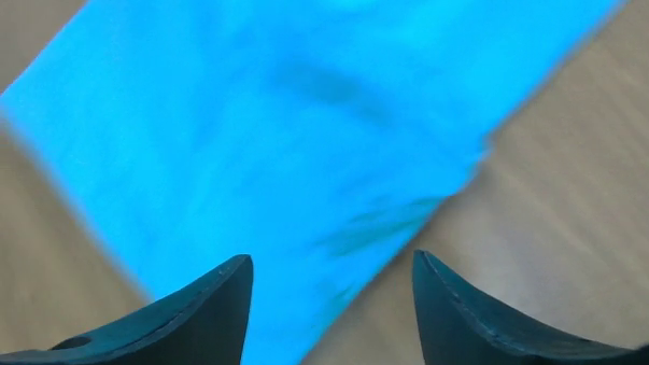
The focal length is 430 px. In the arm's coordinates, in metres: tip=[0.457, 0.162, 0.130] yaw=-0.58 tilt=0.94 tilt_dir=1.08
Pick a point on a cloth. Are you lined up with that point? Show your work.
Cloth: at (281, 104)
Going straight down, the gripper lands at: (357, 251)
Offset right in the picture ≈ -0.043 m
Offset up in the picture ≈ 0.085 m
Picture right, in the arm's axes = (cos(yaw), sin(yaw)) = (cos(-0.58), sin(-0.58)) = (0.836, -0.548)
Picture up, in the arm's axes = (-sin(yaw), cos(yaw)) = (0.548, 0.836)
Move = offset right × picture right + offset up × picture up = -0.043 × (0.836, -0.548) + 0.085 × (0.548, 0.836) = (0.011, 0.095) m
Goal = tip + move = (0.457, 0.162) + (0.011, 0.095) = (0.468, 0.257) m
Distance to move = √(0.011² + 0.095²) = 0.096 m
Lined up (within 0.02 m)? 0.096 ≥ 0.02, so no
